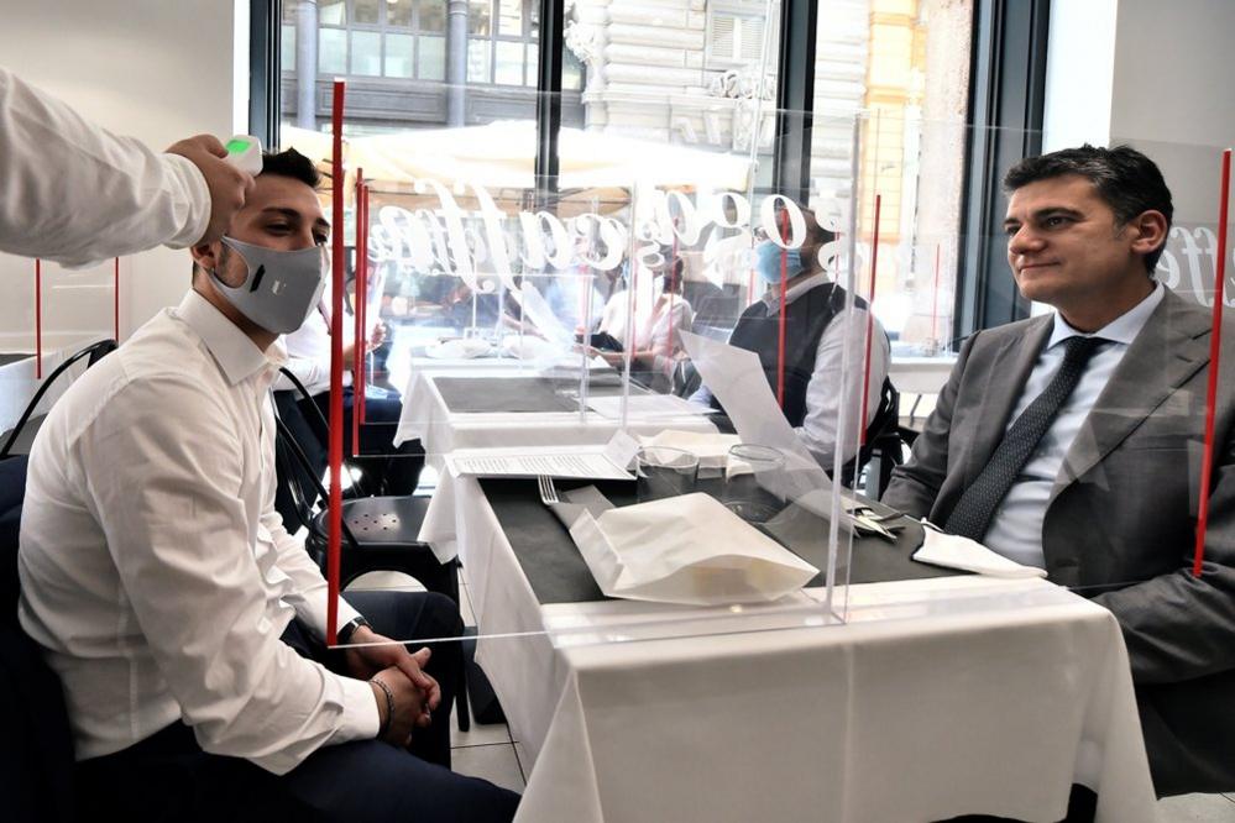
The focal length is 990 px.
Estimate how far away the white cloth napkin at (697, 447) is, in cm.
152.1
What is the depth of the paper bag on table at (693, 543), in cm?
114.6
